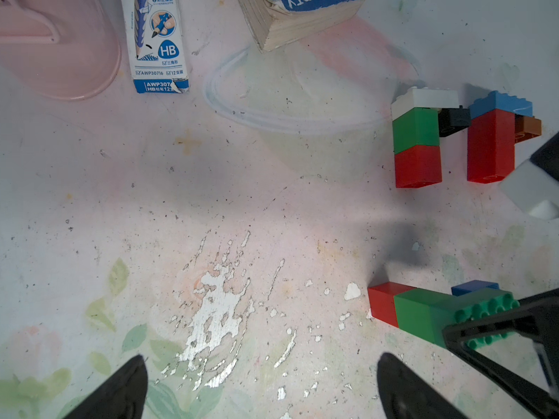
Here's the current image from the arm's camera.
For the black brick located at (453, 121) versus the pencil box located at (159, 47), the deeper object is the black brick.
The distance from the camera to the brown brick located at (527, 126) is 32.5cm.
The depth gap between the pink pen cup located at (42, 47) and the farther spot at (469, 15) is 21.3cm.
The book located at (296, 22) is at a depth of 24.2cm.
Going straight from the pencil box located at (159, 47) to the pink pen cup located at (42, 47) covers 8.9cm.
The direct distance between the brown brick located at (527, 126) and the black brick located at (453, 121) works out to 11.6cm.
